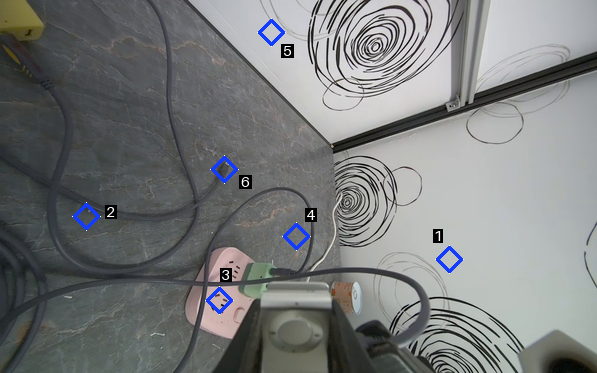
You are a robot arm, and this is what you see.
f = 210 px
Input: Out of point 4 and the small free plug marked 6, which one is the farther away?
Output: Point 4.
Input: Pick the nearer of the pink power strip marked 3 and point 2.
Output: Point 2.
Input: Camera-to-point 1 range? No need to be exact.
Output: Roughly 57 centimeters.
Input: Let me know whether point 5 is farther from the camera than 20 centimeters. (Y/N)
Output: Y.
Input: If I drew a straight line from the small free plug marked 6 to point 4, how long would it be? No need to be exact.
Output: Roughly 23 centimeters.
